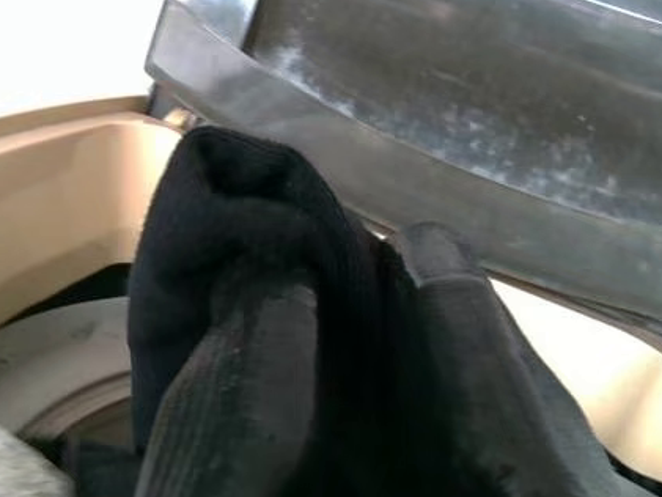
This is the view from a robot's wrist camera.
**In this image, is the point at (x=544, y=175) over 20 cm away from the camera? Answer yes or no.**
Yes

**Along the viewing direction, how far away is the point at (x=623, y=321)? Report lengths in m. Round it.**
Approximately 0.43 m

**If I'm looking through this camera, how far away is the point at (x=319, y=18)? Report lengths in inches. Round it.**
Approximately 17 in

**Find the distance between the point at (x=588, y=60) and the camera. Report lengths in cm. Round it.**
Approximately 40 cm

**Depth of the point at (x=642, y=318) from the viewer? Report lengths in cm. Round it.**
Approximately 43 cm

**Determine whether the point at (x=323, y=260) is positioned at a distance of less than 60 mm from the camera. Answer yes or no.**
No

